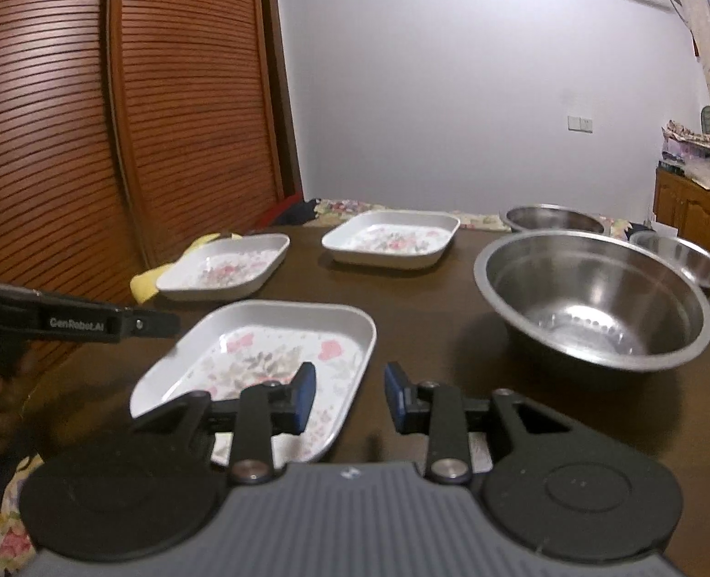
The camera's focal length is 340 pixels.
> depth of point (303,203)
Tell me briefly.
It's 143.6 centimetres away.
> how far is point (627,269) from point (507,129) in real life
Tell me briefly.
Around 194.7 centimetres, point to point.
> Identify the one closer to the camera: point (507,129) or point (417,216). Tell me briefly.
Pretty sure it's point (417,216).
> Is point (627,269) nearer to the camera than point (361,473), or the other way round? Tell me briefly.
Point (361,473) sits closer.
> If I'm looking through this camera, how far away is point (133,128)? Tell me briefly.
68.6 centimetres.
> Checking: how far is point (275,354) from my camera right now? Tell me briefly.
Maybe 23.5 centimetres.
